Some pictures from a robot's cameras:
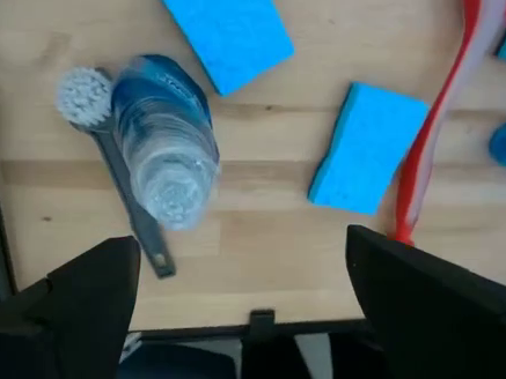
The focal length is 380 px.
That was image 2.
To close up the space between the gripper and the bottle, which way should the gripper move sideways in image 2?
left
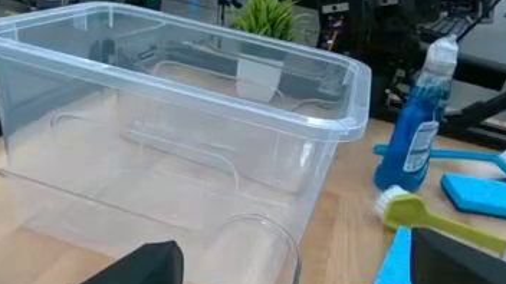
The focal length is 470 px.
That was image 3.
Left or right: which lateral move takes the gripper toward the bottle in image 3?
right
